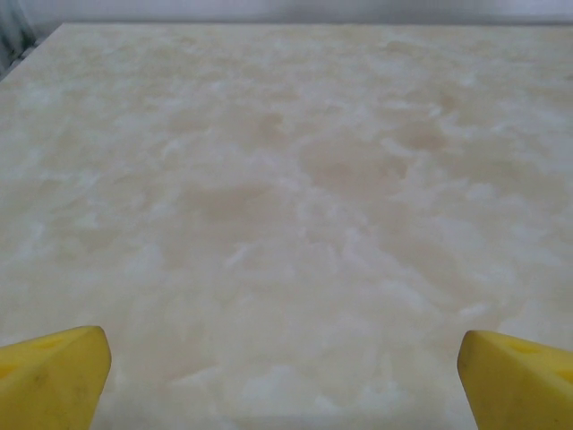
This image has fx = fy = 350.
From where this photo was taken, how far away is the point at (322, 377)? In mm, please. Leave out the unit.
148
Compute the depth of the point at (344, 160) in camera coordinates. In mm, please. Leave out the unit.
237
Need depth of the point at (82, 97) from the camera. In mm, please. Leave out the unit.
292
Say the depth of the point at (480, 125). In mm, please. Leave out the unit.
263
